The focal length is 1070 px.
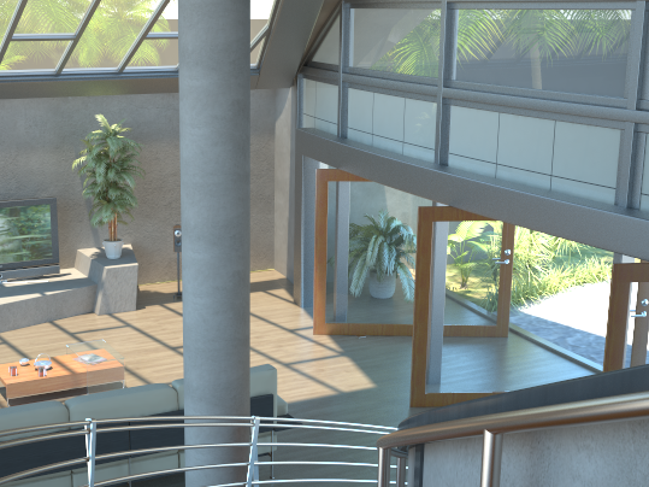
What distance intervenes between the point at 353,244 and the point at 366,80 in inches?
74.3

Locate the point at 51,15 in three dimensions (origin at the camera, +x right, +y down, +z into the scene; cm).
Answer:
(-284, -237, 1101)

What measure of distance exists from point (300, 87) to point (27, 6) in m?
4.49

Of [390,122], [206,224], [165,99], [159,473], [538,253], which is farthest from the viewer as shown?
[165,99]

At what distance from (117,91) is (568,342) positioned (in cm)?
624

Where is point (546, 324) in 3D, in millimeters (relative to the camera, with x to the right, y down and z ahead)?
(2119, 785, 10414)

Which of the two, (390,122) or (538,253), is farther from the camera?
(390,122)

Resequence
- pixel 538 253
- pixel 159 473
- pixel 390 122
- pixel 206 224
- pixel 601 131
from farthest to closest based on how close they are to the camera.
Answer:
pixel 390 122, pixel 538 253, pixel 601 131, pixel 206 224, pixel 159 473

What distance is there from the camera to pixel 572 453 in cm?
204

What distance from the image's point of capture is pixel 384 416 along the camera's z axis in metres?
10.2

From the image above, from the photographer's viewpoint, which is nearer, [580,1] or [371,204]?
[580,1]

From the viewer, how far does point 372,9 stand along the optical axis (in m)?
11.8

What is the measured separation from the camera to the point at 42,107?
1361 centimetres

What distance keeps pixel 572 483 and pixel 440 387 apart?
8.46 metres

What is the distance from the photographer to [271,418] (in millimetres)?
6094

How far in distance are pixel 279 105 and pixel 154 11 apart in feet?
12.7

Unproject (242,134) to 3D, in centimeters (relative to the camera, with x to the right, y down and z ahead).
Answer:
(-44, -58, 568)

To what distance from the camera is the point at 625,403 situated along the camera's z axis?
167 cm

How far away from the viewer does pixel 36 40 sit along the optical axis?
1141 cm

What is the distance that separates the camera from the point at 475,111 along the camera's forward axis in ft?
33.0

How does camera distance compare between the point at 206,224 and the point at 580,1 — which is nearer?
the point at 206,224

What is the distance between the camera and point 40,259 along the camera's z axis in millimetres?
13544

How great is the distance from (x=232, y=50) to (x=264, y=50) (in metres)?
7.76
